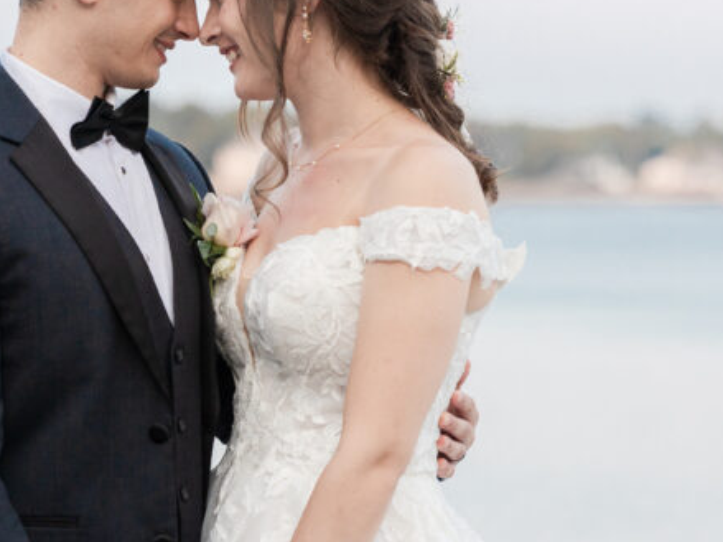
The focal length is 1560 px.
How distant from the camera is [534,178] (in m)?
65.9

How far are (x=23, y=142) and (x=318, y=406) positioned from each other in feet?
2.17

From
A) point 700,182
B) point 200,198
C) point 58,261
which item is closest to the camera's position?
point 58,261

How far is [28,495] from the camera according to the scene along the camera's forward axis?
245cm

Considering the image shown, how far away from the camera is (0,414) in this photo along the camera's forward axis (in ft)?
7.75

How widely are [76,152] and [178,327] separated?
34 cm

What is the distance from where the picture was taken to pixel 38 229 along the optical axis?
243 cm

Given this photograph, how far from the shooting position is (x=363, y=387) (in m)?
2.45

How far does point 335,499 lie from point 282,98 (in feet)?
2.55

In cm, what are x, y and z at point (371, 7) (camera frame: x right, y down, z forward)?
(2, -46, 272)

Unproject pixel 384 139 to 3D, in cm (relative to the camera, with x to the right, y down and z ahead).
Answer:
(4, -23, 274)

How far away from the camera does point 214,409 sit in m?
2.72

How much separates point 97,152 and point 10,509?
0.66 metres

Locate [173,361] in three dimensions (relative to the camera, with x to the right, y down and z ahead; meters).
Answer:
(-0.31, 0.15, 2.57)

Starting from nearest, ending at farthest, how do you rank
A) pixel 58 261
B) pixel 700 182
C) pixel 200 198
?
pixel 58 261
pixel 200 198
pixel 700 182

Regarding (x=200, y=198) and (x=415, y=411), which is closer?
(x=415, y=411)

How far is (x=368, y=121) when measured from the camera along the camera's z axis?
9.20 feet

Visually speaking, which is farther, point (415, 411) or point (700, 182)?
point (700, 182)

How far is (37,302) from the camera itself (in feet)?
7.90

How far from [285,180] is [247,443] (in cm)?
52

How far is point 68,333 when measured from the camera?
7.97ft

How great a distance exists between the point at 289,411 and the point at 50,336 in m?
0.46
